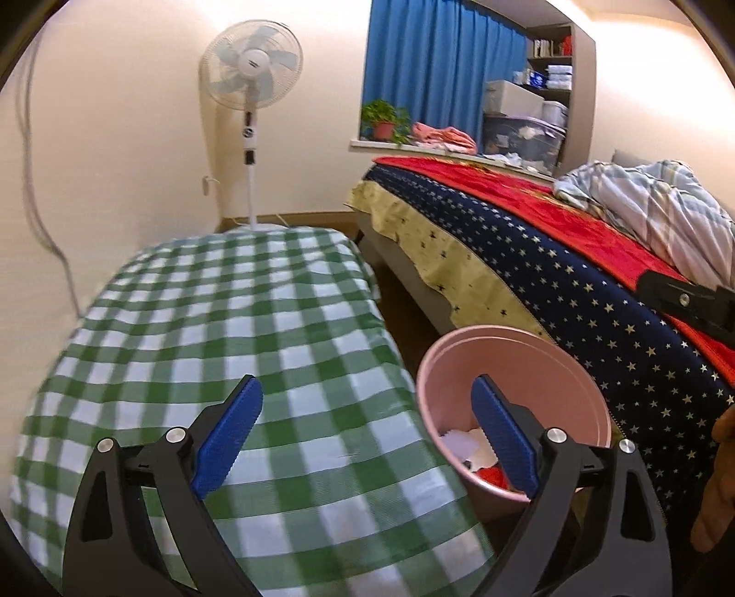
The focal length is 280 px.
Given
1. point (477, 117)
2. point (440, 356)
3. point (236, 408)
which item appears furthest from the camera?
point (477, 117)

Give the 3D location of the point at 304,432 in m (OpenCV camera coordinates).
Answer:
(-0.051, 0.107, 0.207)

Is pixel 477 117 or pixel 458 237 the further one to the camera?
pixel 477 117

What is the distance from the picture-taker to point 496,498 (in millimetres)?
171

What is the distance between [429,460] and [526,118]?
2.445 metres

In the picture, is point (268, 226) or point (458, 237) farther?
point (268, 226)

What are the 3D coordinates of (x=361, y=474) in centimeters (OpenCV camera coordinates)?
(-0.5, 12.6, 17.7)

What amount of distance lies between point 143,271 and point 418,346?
29.08 inches

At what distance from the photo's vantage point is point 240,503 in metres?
0.145

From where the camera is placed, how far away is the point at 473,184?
1.846ft

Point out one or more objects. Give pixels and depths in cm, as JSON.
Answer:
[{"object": "tabletop", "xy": [207, 330], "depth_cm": 29.5}, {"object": "white scraps", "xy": [464, 443], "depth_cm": 39.5}, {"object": "pink bin", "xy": [528, 363], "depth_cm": 35.2}, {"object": "red wrapper", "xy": [494, 475], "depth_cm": 32.2}]

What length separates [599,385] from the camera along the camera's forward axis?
26.0 centimetres

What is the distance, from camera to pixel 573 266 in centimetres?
30.6

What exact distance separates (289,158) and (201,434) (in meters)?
1.549

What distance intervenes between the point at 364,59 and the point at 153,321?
160.3 cm

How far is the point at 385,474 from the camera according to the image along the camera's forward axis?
0.177 meters

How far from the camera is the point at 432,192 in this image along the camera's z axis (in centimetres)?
63.5

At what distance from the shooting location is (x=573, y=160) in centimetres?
176.8
